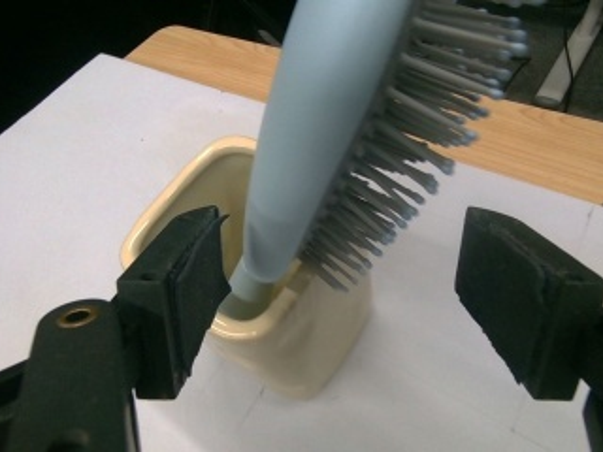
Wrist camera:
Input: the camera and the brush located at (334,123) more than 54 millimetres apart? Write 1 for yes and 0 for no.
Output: 1
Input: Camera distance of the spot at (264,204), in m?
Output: 0.102 metres
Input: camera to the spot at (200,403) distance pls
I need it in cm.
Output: 23.3 centimetres
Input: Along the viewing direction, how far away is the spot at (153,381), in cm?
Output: 7.5 centimetres
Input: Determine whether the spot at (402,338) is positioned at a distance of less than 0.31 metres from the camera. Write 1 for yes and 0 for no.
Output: 1
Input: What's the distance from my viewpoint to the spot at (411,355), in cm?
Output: 22.5 centimetres
